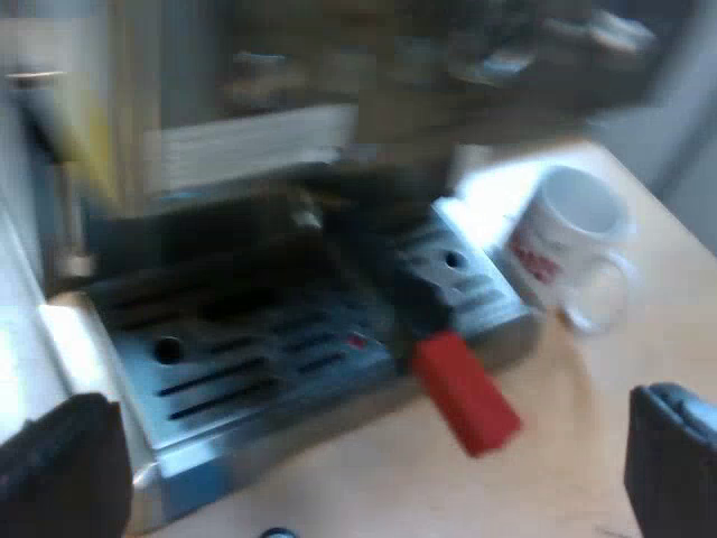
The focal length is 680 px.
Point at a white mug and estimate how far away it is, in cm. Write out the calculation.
Location: (568, 230)
Edges: (550, 305), (611, 192)
Apparent size = √((611 - 550)² + (305 - 192)²) = 128 px
True size ≈ 10.5 cm
Depth = focal length × true size / apparent size = 680 × 10.5 / 128 = 55.8 cm
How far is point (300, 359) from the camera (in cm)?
40.7
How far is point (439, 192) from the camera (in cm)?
54.2
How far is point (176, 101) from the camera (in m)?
0.20
